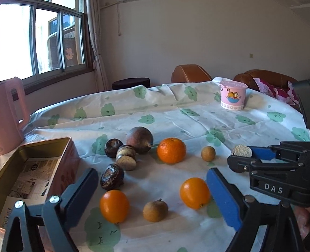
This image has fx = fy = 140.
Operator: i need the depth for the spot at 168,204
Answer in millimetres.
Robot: Estimated at 157 mm.
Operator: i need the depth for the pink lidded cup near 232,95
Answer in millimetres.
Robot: Estimated at 402 mm.
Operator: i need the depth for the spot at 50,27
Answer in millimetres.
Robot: Estimated at 1096 mm.
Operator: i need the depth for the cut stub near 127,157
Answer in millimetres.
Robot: Estimated at 206 mm.
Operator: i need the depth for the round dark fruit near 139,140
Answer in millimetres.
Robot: Estimated at 232 mm.
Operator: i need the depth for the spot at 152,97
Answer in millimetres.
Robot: Estimated at 454 mm.
